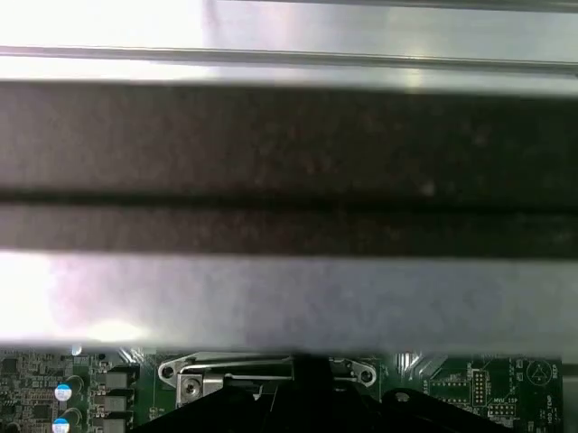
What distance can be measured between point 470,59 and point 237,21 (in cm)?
13.3

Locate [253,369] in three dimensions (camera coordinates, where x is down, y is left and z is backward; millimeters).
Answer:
(71, 17, -170)

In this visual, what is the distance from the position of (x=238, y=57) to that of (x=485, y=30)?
5.54 inches

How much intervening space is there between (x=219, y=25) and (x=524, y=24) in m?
0.173

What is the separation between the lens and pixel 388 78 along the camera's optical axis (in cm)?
20.0

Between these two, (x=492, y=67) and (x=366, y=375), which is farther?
(x=492, y=67)

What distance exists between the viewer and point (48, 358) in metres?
0.167

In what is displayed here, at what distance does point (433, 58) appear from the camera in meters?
0.200

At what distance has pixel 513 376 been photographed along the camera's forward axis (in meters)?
0.172

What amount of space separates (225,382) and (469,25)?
0.230 m

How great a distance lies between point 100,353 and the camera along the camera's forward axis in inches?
6.60

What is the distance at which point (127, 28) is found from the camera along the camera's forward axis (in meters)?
0.195

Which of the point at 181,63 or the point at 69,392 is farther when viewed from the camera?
the point at 181,63

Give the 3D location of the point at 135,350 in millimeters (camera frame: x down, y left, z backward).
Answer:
(62, 73, -169)

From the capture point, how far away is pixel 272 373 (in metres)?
0.170

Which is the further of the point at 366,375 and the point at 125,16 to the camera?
the point at 125,16

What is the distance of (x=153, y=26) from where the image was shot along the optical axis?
0.195m

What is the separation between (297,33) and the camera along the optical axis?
0.649 feet

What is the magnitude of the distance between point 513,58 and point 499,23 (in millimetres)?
21

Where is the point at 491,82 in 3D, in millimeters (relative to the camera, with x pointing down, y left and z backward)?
(-79, -115, -201)
